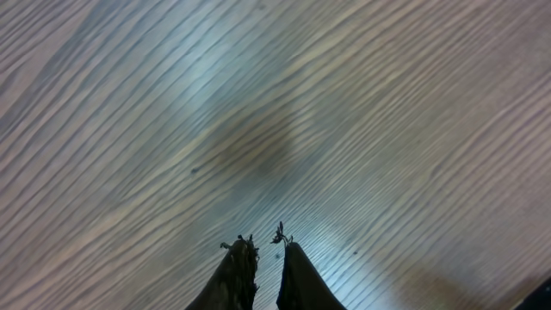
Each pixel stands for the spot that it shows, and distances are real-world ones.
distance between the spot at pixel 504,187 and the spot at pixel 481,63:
128 mm
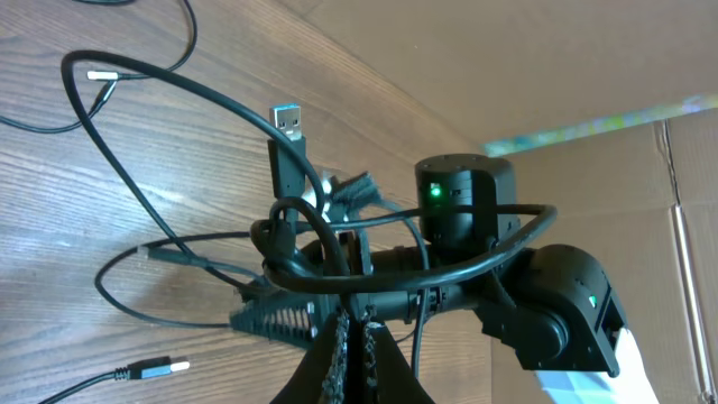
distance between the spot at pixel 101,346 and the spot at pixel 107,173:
190 mm
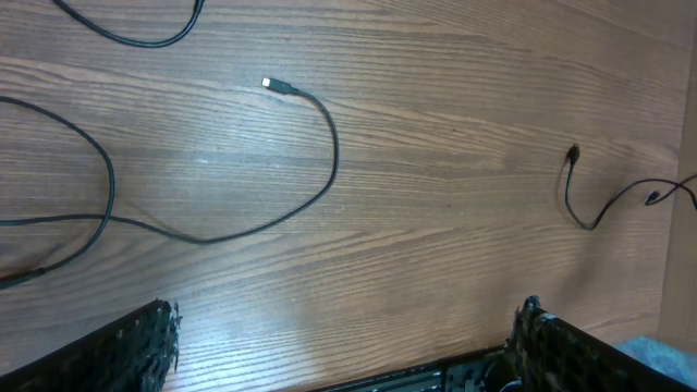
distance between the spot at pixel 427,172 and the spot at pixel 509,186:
164 mm
